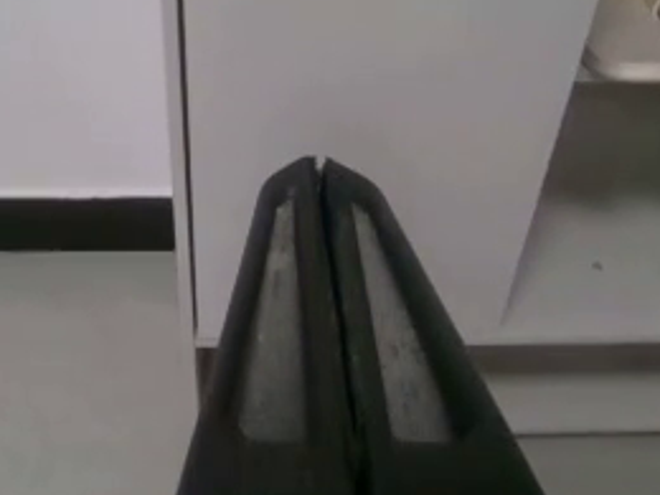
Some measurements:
[request] Which would the camera see as farther away: pixel (486, 69) or pixel (46, 135)?
[reply] Pixel (46, 135)
[request] Guess how far pixel (567, 234) is from the lens. A rough figure will do. Say it as you would aloud.
[reply] Seventy-four centimetres
[request] Tell me the distance from the camera to pixel (196, 252). A rough figure will do. Say it as you would aloud.
[reply] Fifty-six centimetres
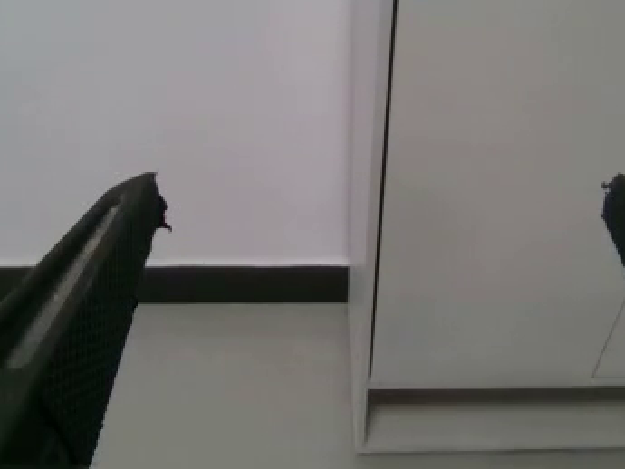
[request] Which would the camera see as farther away: pixel (459, 100) or pixel (490, 290)?
[reply] Pixel (490, 290)
[request] Guess how far pixel (504, 372) is from the lens. A rough figure will do. Say it as you would aloud.
[reply] Sixty centimetres
[request] Tell me the distance from the camera to pixel (473, 145). A rough figure will do. Say it as you would aloud.
[reply] Forty-three centimetres
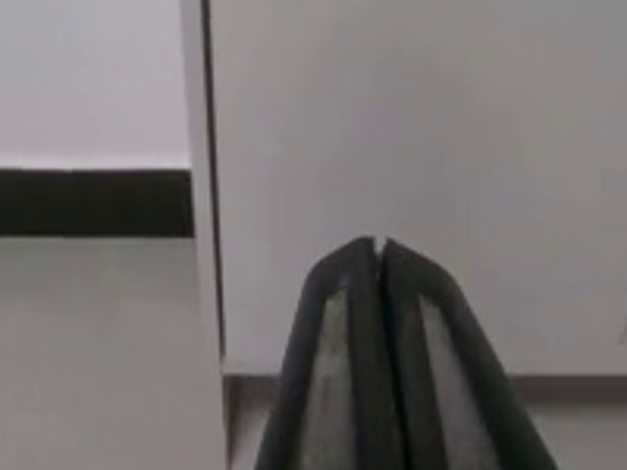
[request] Which would the camera see as farther away: pixel (249, 365) or pixel (556, 177)?
[reply] Pixel (249, 365)
[request] Guess how far pixel (352, 205) is from the lens. A rough figure will do. Say it as you would aloud.
[reply] Fifty-one centimetres
[request] Tell me the distance from the camera to pixel (453, 205). A rough figure will do. Say it as you would aloud.
[reply] Fifty-one centimetres
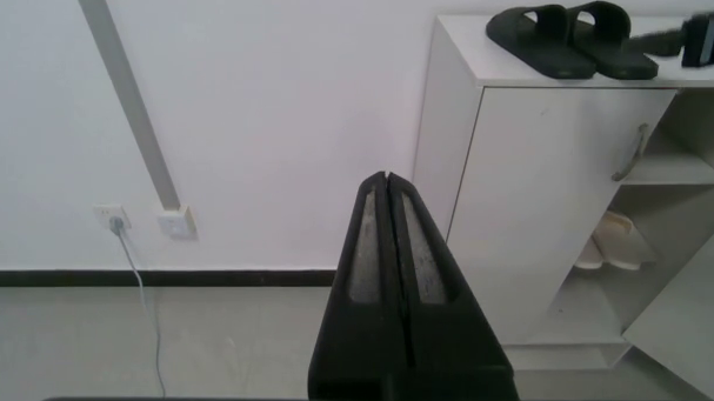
[request] Which would the camera see as farther away: pixel (387, 111) or pixel (602, 59)?
[reply] Pixel (387, 111)
[request] Guess how far pixel (249, 346) is from the lens. A rough figure will do. Say it as you would aloud.
[reply] Ninety-five centimetres
[request] Tell me the distance from the camera to pixel (529, 108). A rough figure will do. Say it as you would aloud.
[reply] Forty-six centimetres
